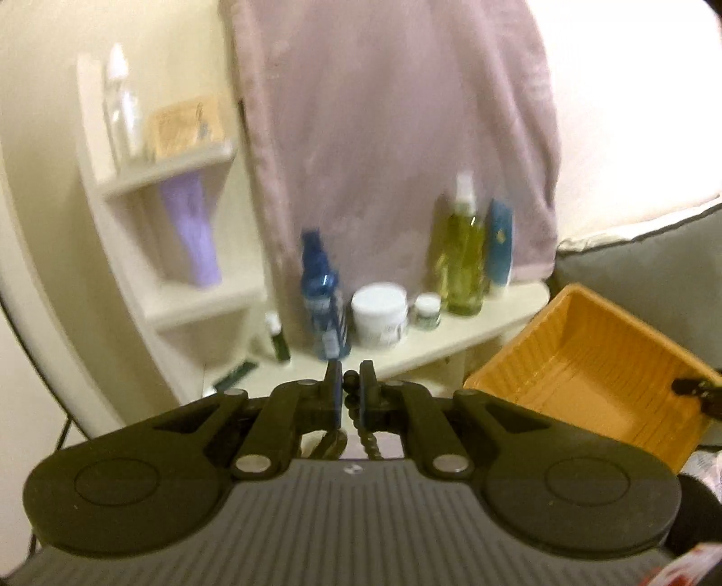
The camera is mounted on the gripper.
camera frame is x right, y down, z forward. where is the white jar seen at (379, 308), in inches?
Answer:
1.1, 0.9, 14.2
